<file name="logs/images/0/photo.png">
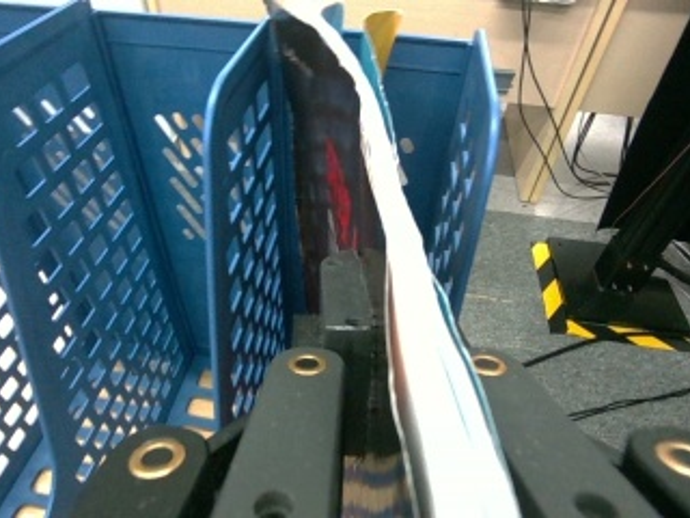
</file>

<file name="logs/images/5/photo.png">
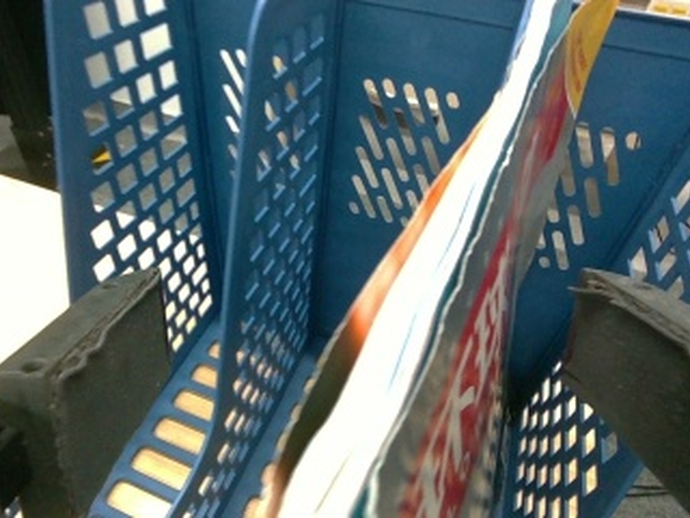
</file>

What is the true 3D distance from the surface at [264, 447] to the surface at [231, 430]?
Around 7.0 cm
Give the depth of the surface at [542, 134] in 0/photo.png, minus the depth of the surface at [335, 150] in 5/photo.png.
108.3 cm
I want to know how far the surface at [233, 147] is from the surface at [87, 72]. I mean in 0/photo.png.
Around 9.0 cm
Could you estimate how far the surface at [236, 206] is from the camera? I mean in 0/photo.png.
Around 17.2 cm
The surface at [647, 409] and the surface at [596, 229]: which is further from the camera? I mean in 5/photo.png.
The surface at [596, 229]
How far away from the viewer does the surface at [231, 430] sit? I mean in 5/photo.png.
Around 25.0 cm
